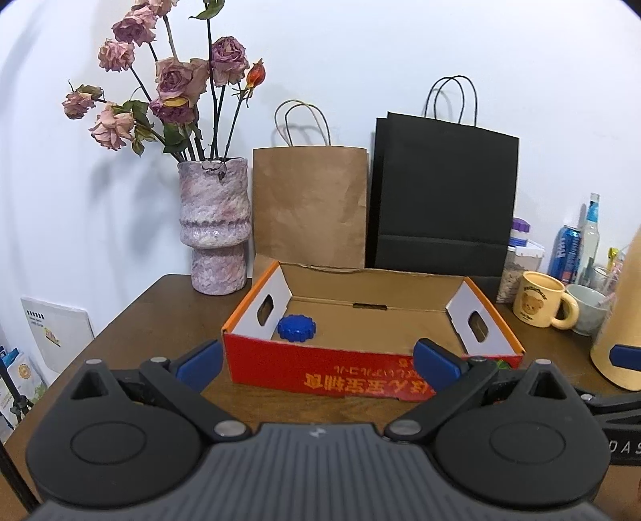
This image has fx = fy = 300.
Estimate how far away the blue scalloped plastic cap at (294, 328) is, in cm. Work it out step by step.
True span: about 5.7 cm
Edges: (275, 328), (315, 328)
Span in the image = 315 - 275 = 40 px
Distance = focal length * true span / span in the image = 300 * 5.7 / 40 = 42.8 cm
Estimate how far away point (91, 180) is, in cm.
56.7
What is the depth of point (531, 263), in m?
0.494
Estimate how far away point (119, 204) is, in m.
0.590
